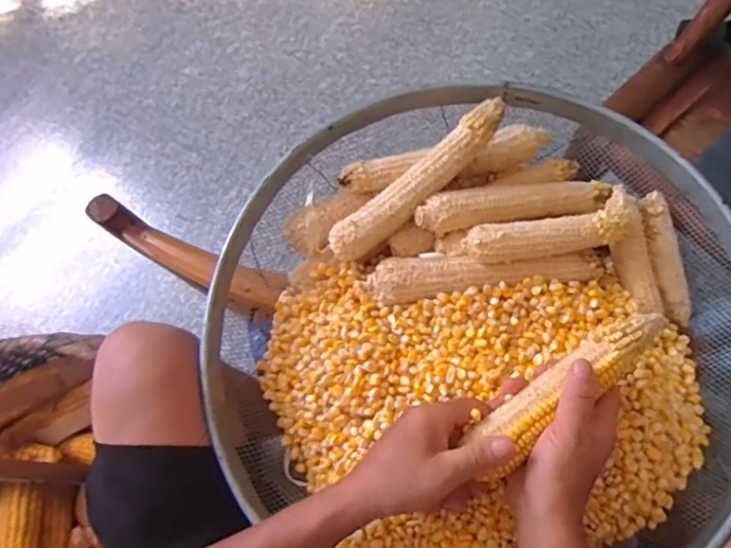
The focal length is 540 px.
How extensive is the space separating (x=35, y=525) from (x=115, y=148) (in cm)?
71.5

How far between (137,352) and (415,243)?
0.27 m

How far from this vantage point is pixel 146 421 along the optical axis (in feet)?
1.48

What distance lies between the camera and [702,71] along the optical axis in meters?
0.71

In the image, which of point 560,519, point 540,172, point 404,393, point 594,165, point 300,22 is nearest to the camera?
point 560,519

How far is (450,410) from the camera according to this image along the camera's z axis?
414mm

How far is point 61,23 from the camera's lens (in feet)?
4.11

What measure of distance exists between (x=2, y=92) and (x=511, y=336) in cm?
117.8

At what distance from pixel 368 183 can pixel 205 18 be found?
2.895ft

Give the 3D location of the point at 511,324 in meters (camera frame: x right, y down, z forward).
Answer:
(0.141, 0.049, 0.503)

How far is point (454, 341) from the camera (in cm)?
50.9

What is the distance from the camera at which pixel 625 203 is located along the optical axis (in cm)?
50.6

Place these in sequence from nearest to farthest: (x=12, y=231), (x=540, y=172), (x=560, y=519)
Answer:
(x=560, y=519), (x=540, y=172), (x=12, y=231)

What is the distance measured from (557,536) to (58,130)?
1.17m

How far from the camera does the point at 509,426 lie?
1.337 ft

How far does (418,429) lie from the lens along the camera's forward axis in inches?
15.62

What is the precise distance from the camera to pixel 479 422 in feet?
1.39

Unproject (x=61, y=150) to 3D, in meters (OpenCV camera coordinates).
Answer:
(-0.575, -0.228, 1.144)

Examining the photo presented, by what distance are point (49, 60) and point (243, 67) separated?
38.3 cm

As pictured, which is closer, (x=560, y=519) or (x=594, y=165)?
(x=560, y=519)

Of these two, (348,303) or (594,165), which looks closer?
(348,303)

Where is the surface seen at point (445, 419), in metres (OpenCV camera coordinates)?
(0.063, 0.114, 0.409)
